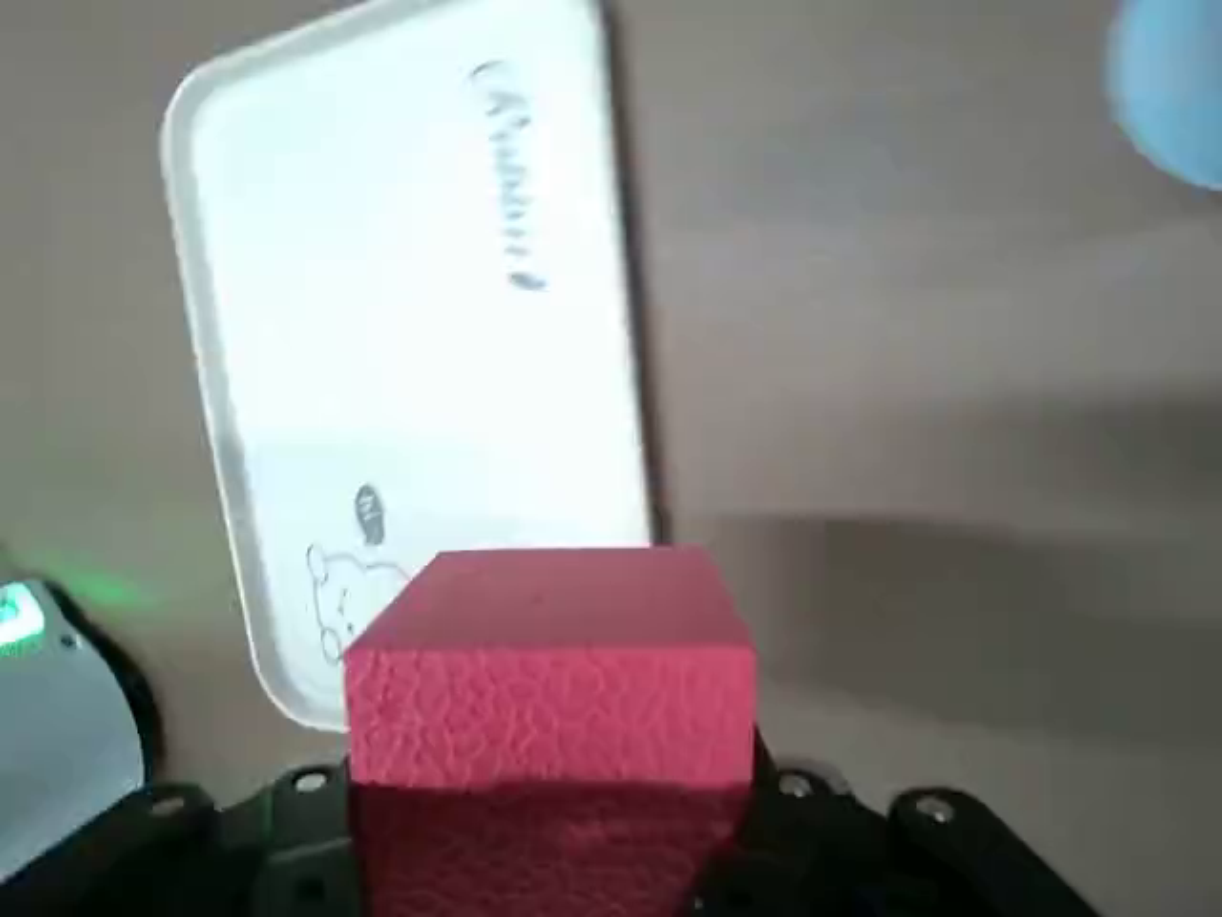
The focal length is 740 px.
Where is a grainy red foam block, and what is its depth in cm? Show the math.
Position in the image: (554, 702)
Opposite edges: (350, 732), (751, 732)
Span in pixels = 751 - 350 = 401 px
Physical span ≈ 5.9 cm
Distance = focal length * physical span / span in pixels = 740 * 5.9 / 401 = 10.9 cm
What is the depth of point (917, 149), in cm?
22.5
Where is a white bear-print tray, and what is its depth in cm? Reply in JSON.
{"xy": [392, 172], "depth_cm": 29.9}
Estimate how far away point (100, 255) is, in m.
0.378
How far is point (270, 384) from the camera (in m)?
0.345
